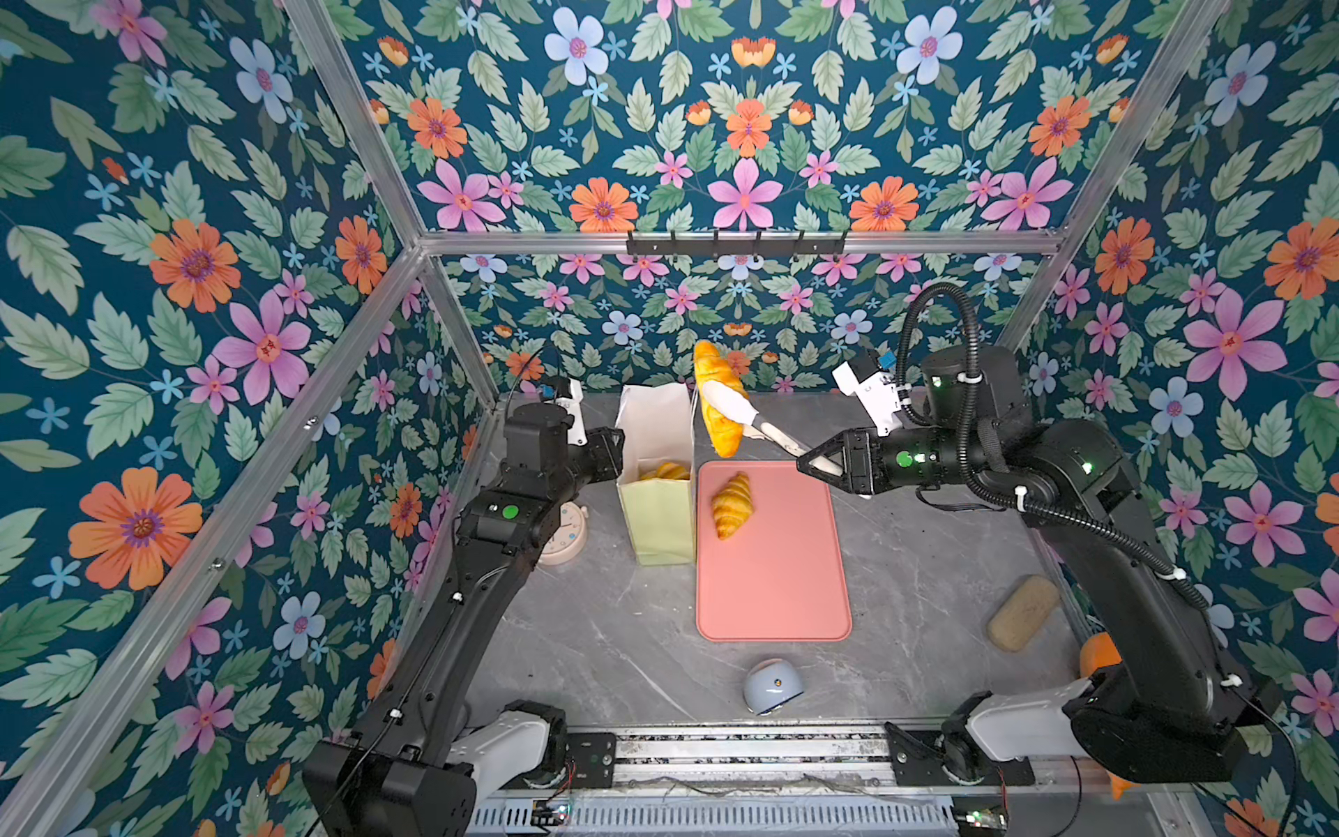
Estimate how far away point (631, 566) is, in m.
0.958
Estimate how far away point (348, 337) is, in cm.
77.4
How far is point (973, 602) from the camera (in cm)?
91.8
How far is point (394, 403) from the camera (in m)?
0.926
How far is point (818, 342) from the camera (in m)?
1.158
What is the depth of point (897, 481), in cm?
50.5
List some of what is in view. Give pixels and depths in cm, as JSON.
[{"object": "striped yellow bread roll", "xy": [668, 470], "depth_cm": 95.2}, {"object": "green painted paper bag", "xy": [656, 479], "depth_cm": 76.1}, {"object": "yellow croissant", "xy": [732, 503], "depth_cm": 98.5}, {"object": "pink round alarm clock", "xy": [565, 546], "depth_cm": 95.1}, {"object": "tan sponge block", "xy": [1013, 623], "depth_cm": 85.6}, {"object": "pink plastic tray", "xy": [770, 568], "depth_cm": 96.6}]
